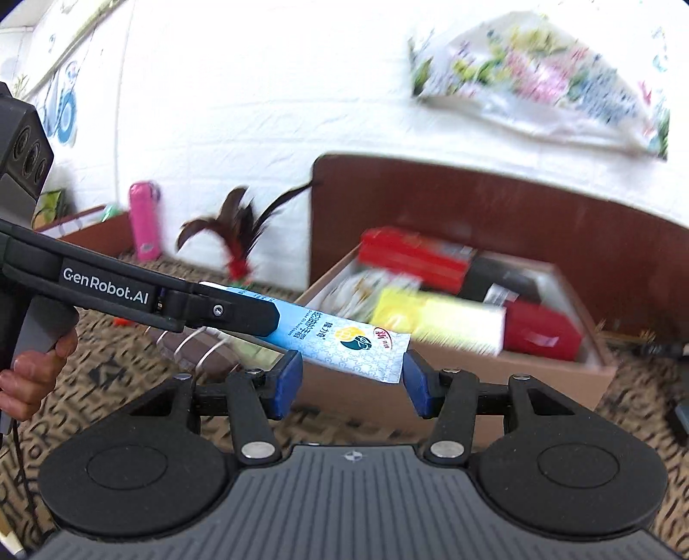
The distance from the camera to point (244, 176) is 0.59 m.
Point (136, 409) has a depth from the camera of 0.07 m.
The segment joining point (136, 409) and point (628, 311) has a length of 0.64 m.
